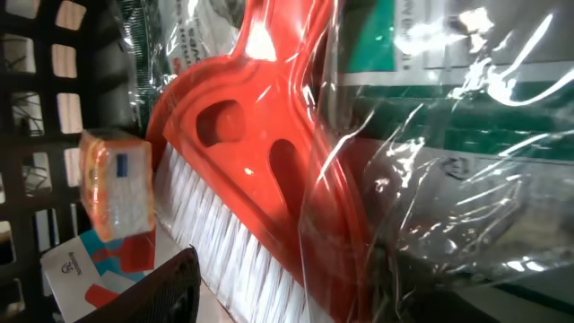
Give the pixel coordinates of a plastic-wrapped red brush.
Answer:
[260, 161]

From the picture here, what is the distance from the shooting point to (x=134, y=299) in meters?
0.061

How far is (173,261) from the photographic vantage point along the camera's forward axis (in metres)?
0.080

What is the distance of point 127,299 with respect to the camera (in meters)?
0.061
